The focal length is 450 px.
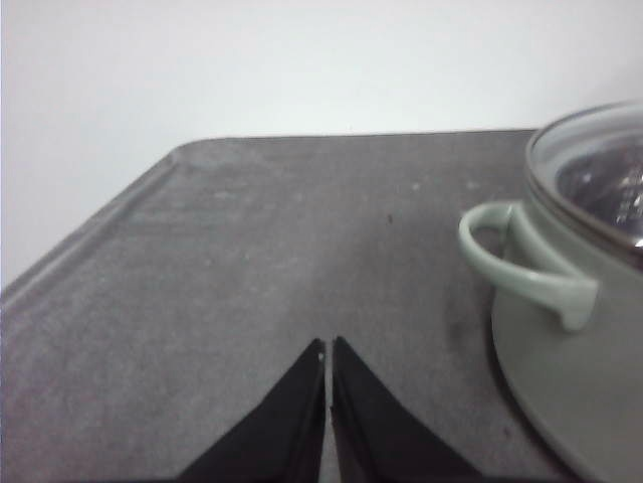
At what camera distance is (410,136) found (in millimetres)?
720

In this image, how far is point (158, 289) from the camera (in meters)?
0.41

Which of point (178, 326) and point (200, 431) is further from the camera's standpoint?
point (178, 326)

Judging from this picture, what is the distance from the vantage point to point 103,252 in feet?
1.53

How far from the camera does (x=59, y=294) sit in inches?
16.10

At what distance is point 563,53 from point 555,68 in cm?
2.2

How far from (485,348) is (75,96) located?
0.74m

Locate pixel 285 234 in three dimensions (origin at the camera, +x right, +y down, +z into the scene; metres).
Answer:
(-0.051, -0.006, 0.474)

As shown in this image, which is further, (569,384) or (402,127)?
(402,127)

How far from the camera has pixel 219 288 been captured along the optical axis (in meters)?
0.40

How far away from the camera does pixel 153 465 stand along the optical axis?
10.23 inches

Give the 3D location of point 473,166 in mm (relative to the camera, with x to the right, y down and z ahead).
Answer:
(182, -97, 599)

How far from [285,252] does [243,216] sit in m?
0.10

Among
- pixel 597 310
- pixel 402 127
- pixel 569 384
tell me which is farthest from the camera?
pixel 402 127

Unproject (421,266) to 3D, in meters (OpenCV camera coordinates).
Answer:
(0.078, 0.023, 0.410)

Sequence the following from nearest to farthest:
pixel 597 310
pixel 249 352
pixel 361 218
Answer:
pixel 597 310 → pixel 249 352 → pixel 361 218

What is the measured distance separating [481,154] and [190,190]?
1.300ft

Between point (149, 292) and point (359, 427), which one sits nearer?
point (359, 427)

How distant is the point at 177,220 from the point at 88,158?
0.40 meters

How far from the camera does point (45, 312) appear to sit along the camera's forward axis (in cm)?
38.8

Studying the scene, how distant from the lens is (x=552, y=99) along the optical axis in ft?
2.24

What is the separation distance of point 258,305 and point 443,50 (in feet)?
1.59

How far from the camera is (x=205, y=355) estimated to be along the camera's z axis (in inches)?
13.06
